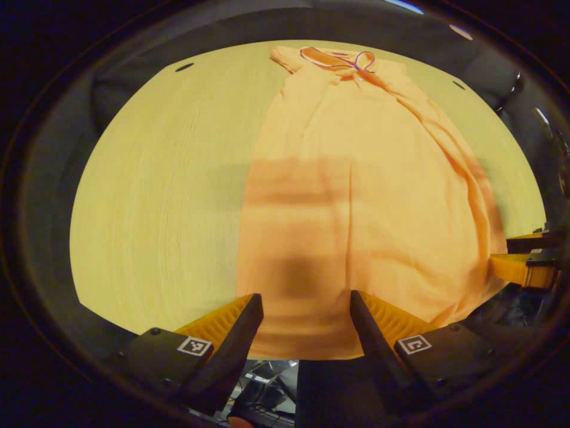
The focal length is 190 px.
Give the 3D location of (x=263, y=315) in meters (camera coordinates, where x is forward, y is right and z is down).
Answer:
(0.140, -0.020, 0.097)

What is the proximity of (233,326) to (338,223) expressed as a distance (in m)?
0.121

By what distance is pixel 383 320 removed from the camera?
8.7 centimetres

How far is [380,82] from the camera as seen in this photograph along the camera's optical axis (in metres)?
0.222

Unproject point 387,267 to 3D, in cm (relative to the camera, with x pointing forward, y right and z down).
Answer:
(14.6, 9.1, 5.4)

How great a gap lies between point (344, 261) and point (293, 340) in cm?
9.2

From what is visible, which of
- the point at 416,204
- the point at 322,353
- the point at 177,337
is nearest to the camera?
the point at 177,337

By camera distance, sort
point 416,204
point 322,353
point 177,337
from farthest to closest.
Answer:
point 416,204
point 322,353
point 177,337

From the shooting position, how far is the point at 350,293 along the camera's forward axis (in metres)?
0.140

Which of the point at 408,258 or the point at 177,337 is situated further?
the point at 408,258

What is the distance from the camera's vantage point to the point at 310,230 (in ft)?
0.520

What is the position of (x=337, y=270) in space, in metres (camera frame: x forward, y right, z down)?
(0.147, 0.043, 0.054)

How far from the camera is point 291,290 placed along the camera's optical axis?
0.146 metres

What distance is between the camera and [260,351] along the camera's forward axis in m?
0.128

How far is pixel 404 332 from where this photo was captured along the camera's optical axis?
0.224ft

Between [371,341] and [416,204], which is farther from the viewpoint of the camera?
[416,204]

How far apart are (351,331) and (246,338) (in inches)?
3.69

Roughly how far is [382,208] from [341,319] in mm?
120

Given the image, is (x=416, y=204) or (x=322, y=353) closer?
(x=322, y=353)

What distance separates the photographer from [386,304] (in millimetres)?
106

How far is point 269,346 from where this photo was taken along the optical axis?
0.424 feet
